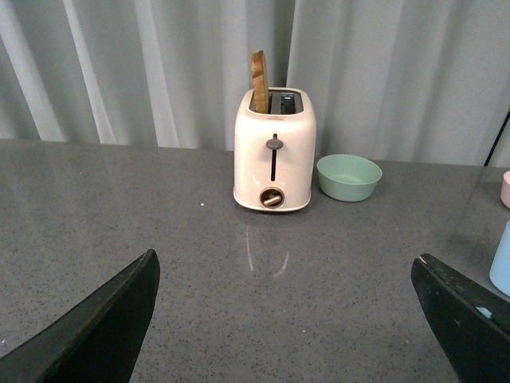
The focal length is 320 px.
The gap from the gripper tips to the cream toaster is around 36.4 centimetres.
